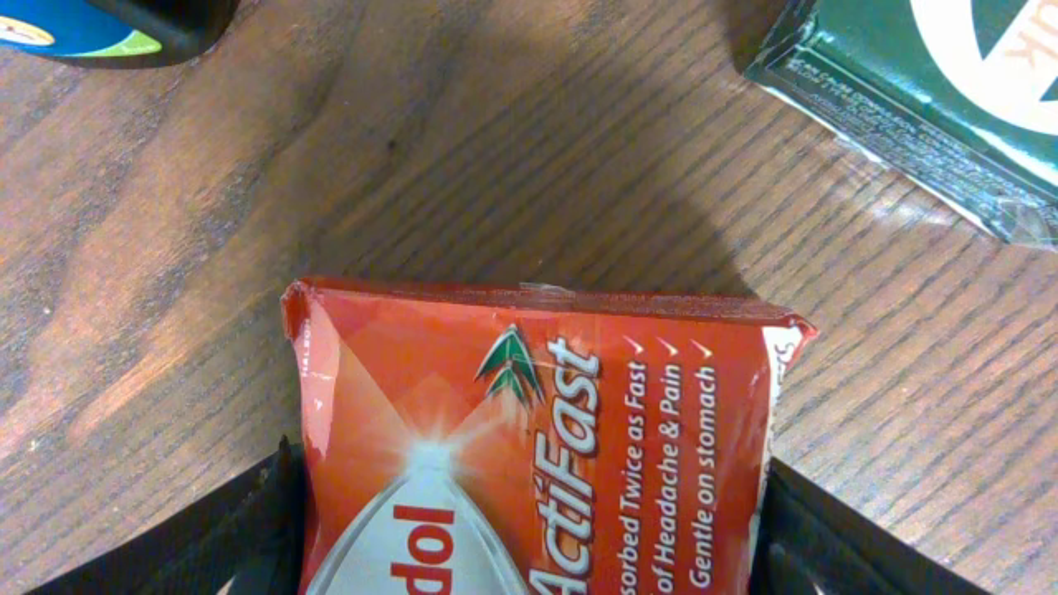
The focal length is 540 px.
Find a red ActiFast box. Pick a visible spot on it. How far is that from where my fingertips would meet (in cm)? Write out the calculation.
Where the fingertips would meet: pixel (523, 492), depth ≈ 9.5 cm
Red ActiFast box: pixel (529, 447), depth ≈ 7.9 cm
Ahead = object depth - fingertip depth = 7.9 - 9.5 = -1.6 cm
Right of the fingertips ≈ 0.1 cm
Down from the fingertips ≈ -1.2 cm
Straight-line distance = √(ahead² + right² + down²) = √((-1.6)² + 0.1² + (-1.2)²) = 2.0 cm
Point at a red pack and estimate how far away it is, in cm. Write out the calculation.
Pixel: (529, 414)
Edge pixels: (303, 436), (769, 436)
Size in pixels = 769 - 303 = 466 px
Physical size ≈ 6.9 cm
Depth = focal length × physical size / size in pixels = 540 × 6.9 / 466 = 8.0 cm
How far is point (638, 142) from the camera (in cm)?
10.8
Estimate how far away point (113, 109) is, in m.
0.115
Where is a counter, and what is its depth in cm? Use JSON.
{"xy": [496, 149], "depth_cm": 11.0}
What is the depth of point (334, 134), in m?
0.112
